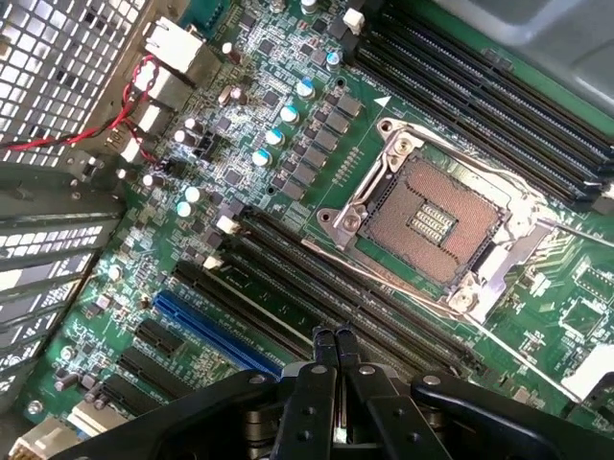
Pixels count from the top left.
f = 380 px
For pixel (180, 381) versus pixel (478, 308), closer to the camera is pixel (478, 308).
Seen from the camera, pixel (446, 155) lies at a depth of 8 inches.
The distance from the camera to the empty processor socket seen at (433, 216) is 8 inches.
